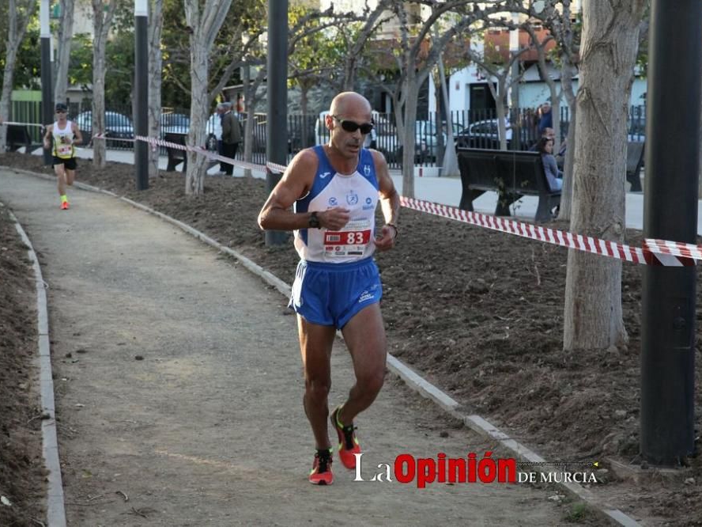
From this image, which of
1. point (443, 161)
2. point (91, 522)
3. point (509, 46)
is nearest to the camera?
point (91, 522)

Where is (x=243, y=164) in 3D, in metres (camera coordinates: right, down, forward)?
(-1.54, -1.41, 17.45)

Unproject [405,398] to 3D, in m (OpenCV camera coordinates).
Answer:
(0.36, 0.88, 7.98)

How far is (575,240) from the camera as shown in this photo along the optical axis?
774cm

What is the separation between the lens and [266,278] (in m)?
12.6

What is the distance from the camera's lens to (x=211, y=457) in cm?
652

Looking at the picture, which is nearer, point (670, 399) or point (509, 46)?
point (670, 399)

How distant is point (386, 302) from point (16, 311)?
3144 millimetres

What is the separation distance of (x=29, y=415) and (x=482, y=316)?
390 cm

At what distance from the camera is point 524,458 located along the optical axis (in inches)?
250

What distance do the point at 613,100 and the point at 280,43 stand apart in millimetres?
6706

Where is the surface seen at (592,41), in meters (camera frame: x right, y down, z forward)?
(1.58, -1.45, 8.00)

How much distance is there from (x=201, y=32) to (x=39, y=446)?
1364cm

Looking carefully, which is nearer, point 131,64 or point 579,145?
point 579,145

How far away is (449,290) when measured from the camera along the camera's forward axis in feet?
35.7

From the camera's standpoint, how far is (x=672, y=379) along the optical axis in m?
5.99

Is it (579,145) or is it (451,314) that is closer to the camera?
(579,145)

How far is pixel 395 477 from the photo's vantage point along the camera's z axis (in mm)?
6213

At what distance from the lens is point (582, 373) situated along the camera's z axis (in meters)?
7.62

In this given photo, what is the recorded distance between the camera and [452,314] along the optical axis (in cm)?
992

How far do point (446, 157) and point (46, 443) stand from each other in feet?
82.4

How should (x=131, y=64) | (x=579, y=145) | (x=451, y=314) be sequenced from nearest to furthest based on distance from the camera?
1. (x=579, y=145)
2. (x=451, y=314)
3. (x=131, y=64)

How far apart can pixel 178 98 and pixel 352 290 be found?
55.4 meters
